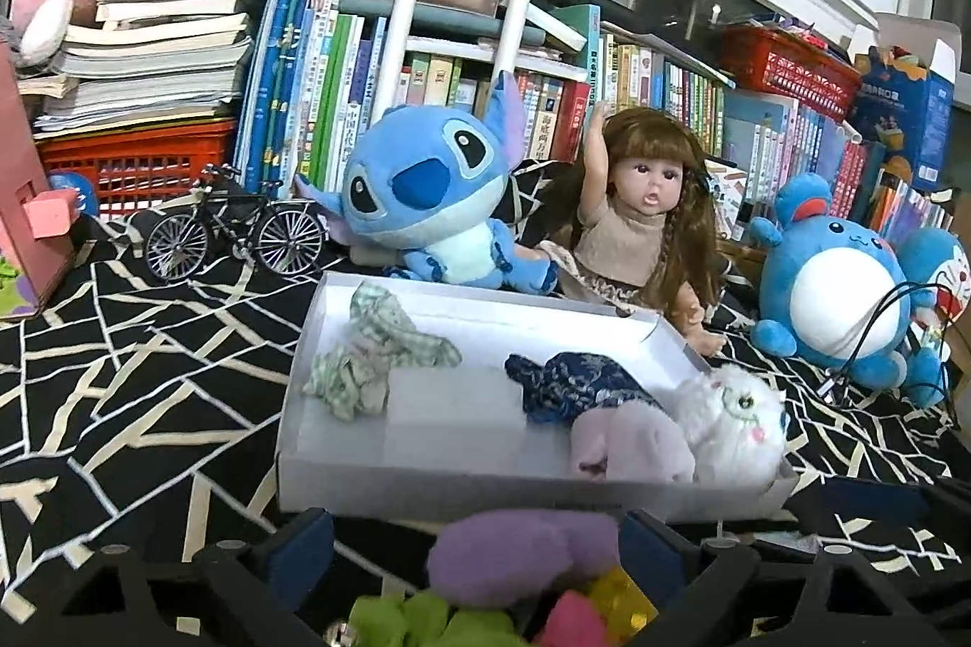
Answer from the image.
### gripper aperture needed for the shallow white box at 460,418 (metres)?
0.066 m

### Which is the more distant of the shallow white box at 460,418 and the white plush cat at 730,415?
the white plush cat

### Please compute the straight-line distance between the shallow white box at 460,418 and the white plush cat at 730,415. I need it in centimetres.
17.9 cm

